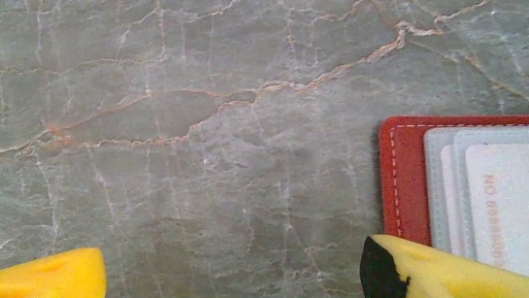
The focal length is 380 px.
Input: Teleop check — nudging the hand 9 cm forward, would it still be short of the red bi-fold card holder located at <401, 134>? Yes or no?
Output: No.
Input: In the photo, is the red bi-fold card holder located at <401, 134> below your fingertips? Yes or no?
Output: No.
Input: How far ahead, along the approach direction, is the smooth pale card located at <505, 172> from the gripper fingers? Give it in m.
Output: 0.022 m.
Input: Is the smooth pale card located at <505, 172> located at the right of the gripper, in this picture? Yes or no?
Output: Yes.
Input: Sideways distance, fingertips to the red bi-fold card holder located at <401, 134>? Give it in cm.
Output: Right: 5.3 cm.
